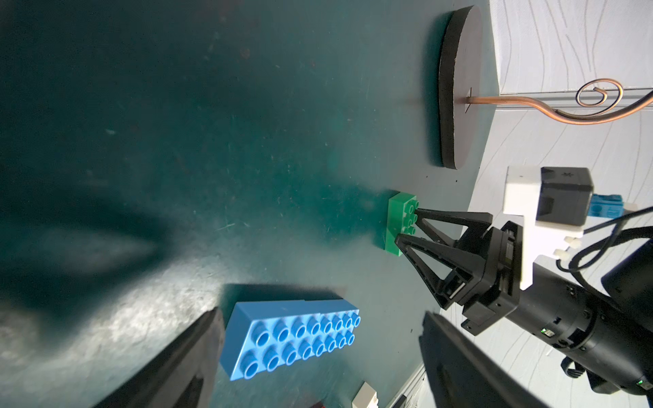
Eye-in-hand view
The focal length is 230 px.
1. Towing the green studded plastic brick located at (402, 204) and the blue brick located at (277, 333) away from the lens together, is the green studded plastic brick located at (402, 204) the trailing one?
No
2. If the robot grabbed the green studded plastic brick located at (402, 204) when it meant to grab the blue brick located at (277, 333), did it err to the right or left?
Right
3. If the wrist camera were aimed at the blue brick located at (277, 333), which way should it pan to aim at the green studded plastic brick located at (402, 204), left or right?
Right
